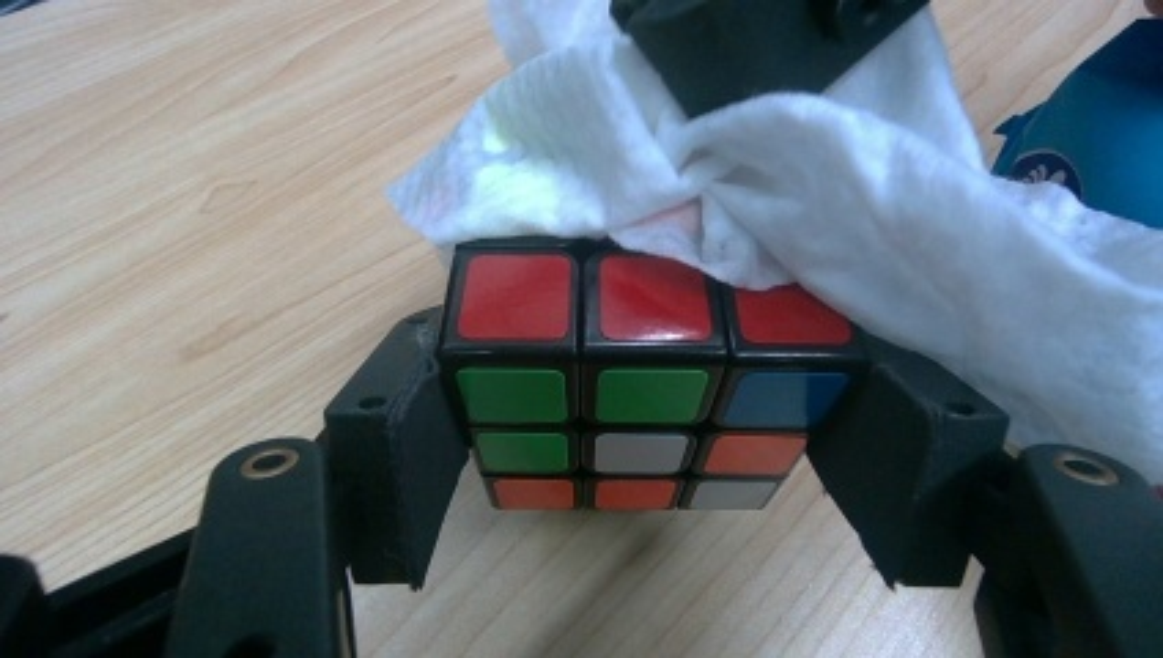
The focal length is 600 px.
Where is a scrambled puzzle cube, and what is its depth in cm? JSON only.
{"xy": [643, 379], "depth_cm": 7.2}
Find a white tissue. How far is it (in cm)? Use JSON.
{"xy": [829, 193], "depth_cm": 7.2}
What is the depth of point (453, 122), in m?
0.23
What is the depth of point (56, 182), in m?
0.22
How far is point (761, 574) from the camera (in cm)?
13.9
